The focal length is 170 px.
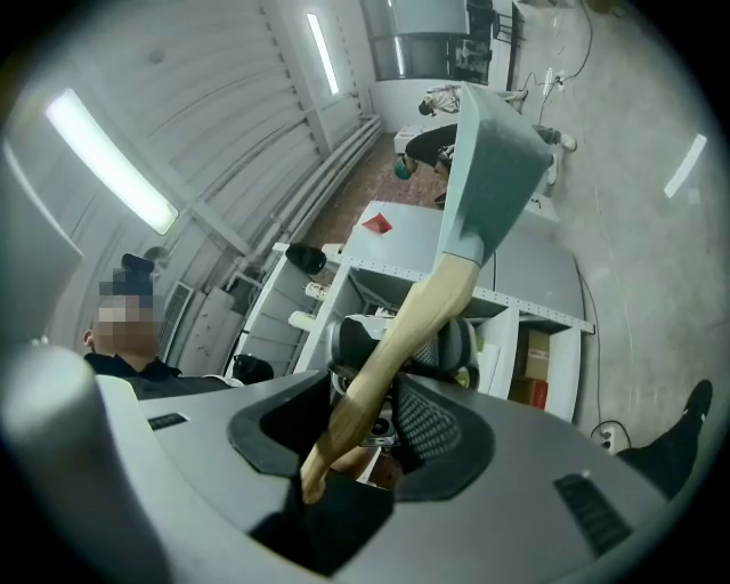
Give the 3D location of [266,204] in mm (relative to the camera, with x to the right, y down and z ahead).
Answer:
(-1242, -1088, 1892)

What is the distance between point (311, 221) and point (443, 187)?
1.875 meters

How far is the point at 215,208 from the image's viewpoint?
1344 millimetres

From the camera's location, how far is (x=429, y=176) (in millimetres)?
2234

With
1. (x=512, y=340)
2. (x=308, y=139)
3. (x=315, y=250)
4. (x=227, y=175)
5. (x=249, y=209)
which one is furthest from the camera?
(x=308, y=139)

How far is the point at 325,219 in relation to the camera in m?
2.207

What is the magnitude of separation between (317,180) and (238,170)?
40.91 inches

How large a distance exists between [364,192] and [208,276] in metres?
2.255

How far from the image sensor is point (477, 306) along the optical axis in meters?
0.806

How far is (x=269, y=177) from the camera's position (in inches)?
70.94

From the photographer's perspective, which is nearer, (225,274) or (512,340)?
(512,340)

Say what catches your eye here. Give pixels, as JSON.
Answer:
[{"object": "handle", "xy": [399, 338]}]

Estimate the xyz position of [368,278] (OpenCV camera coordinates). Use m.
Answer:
(0.029, -0.067, 1.023)

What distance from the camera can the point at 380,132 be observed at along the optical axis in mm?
3227

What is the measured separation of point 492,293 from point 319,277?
1236mm

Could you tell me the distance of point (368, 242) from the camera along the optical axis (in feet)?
3.337

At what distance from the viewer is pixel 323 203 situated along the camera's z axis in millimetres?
2266

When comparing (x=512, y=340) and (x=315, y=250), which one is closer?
(x=512, y=340)
